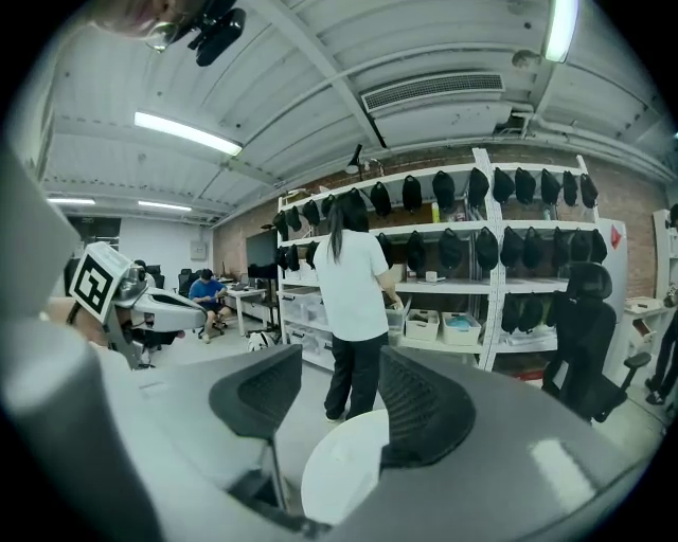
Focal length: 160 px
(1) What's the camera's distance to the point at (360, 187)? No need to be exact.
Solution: 4 feet
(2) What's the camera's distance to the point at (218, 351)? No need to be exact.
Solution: 6 feet
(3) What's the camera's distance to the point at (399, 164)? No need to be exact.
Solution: 5 feet
